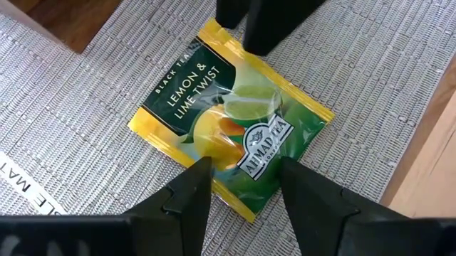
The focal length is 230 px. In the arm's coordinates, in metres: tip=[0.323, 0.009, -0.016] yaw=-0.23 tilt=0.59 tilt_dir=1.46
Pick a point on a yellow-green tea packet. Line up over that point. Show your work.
Yellow-green tea packet: at (231, 121)
Where the gripper would land: (251, 170)
Error right in the image ≈ -0.009 m
Error up in the image ≈ 0.021 m
Image right, in the arm's axes = (cos(yaw), sin(yaw)) = (cos(-0.23), sin(-0.23)) = (0.974, -0.228)
Image up, in the arm's axes = (-sin(yaw), cos(yaw)) = (0.228, 0.974)
Move = error right × image right + error up × image up = -0.009 × (0.974, -0.228) + 0.021 × (0.228, 0.974) = (-0.004, 0.023) m
Target = tip + move = (0.323, 0.009) + (-0.004, 0.023) = (0.319, 0.032) m
Distance to move = √((-0.004)² + 0.023²) = 0.023 m
Lined up already (within 0.02 m)? 0.023 ≥ 0.02, so no
